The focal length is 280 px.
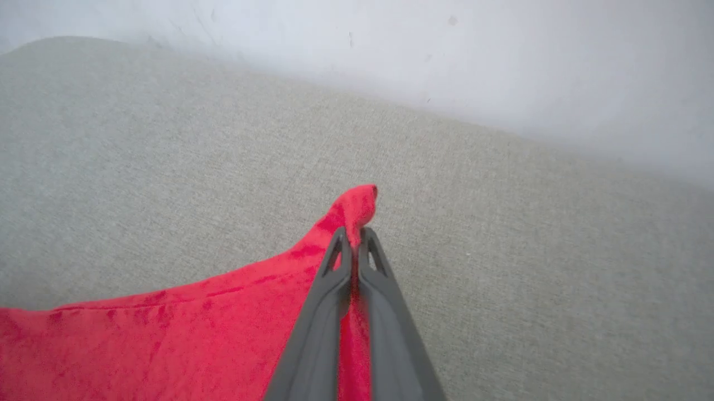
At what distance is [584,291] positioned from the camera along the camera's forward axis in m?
0.186

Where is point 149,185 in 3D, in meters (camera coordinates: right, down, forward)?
(-0.181, -0.031, 0.236)

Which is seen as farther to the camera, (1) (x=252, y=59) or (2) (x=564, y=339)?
(1) (x=252, y=59)

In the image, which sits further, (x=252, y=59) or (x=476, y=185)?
(x=252, y=59)

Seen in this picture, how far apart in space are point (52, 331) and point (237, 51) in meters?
0.474

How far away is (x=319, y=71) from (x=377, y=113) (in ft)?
0.688

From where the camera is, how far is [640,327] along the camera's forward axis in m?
0.173

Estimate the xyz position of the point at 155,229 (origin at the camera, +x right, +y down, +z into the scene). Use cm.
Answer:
(-15.8, 0.6, 21.3)

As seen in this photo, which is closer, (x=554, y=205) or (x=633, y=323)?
(x=633, y=323)

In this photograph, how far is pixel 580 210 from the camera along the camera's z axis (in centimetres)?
22.1

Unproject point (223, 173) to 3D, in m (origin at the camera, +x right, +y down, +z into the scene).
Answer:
(-0.118, -0.042, 0.242)

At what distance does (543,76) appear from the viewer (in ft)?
1.041

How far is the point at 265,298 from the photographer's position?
0.570 ft

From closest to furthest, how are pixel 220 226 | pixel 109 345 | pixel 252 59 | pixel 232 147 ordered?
1. pixel 109 345
2. pixel 220 226
3. pixel 232 147
4. pixel 252 59

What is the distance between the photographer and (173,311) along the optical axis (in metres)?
0.172

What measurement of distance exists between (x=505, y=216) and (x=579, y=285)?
69 mm

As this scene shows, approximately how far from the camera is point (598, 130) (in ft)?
1.114

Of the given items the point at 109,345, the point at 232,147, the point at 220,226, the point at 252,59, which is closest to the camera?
the point at 109,345

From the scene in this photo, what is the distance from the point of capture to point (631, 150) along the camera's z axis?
13.47 inches

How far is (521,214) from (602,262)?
0.065 meters

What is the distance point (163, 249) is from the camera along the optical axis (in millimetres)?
203

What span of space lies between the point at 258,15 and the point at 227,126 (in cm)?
23.8

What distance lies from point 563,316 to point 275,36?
493mm
